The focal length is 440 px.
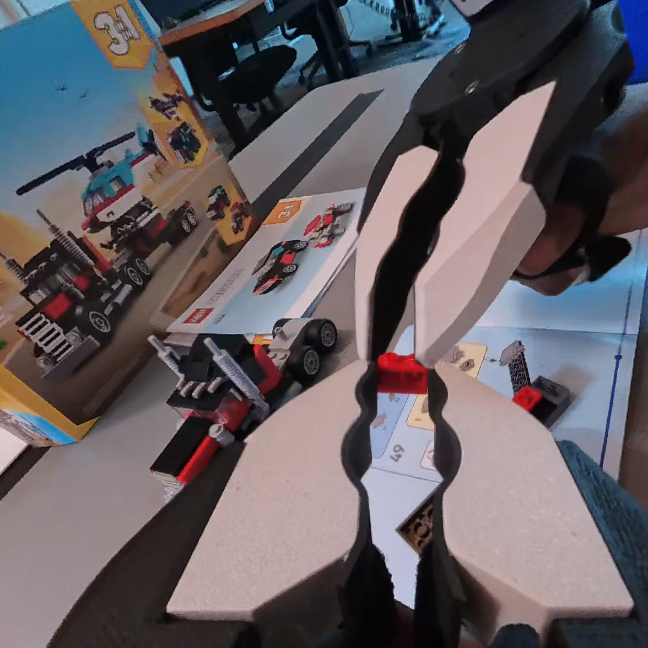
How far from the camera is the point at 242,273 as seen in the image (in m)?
0.421

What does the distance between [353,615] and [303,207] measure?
0.391 m

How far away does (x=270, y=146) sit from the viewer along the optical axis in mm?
700

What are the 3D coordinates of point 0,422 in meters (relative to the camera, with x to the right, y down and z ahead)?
(-0.210, 0.072, 0.335)

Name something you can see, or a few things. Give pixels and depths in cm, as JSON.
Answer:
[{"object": "small red brick", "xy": [401, 373], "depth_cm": 13.4}, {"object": "closed booklet", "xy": [276, 266], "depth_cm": 40.6}, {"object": "open instruction sheet", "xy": [563, 323], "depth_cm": 22.3}, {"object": "set box", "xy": [19, 214], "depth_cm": 31.8}]

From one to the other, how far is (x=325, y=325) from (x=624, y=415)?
0.177 metres

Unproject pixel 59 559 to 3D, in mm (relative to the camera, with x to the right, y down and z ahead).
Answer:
(-141, 131, 254)

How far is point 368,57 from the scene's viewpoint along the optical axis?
13.621 feet

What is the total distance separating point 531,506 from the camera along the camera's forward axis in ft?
0.225

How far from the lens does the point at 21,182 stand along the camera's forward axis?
12.66 inches

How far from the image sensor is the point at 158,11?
111.46 inches

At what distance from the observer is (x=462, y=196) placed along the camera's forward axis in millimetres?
137

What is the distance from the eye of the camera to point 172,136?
408 millimetres
